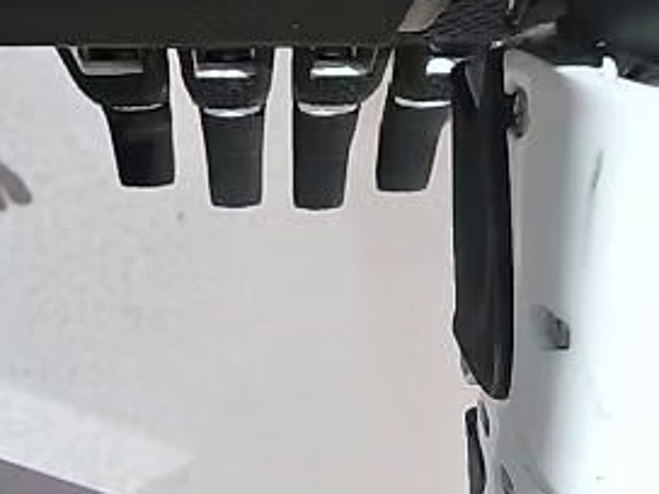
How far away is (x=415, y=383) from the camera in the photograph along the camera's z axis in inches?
35.15

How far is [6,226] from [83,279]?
0.078 metres

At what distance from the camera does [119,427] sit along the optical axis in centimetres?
67.4

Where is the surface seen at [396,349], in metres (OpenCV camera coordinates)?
(0.073, 0.116, 0.876)

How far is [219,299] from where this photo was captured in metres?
0.742

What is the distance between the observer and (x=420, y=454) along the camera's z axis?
0.897 meters

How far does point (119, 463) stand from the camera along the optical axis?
2.206 ft

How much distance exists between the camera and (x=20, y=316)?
623 mm

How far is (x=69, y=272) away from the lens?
65.0cm

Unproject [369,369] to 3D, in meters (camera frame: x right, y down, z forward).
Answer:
(0.042, 0.134, 0.853)

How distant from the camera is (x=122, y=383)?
677mm

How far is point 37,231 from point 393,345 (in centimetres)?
41.2

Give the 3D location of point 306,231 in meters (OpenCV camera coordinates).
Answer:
(-0.025, -0.016, 0.806)

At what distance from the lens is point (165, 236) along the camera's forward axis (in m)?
0.709
